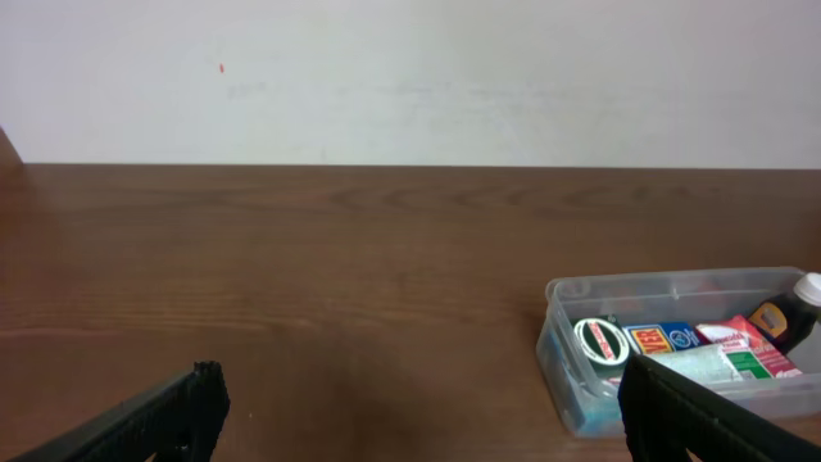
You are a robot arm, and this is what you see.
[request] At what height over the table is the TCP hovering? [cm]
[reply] 31.5
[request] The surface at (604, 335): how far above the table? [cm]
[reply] 5.7
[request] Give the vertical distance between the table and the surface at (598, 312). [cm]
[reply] 5.2
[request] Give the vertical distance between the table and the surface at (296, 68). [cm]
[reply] 16.7
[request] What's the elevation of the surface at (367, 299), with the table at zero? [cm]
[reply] 0.0
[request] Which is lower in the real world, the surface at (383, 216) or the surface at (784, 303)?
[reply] surface at (383, 216)
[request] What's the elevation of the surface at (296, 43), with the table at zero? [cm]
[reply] 20.5
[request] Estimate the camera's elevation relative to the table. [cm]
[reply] 40.3
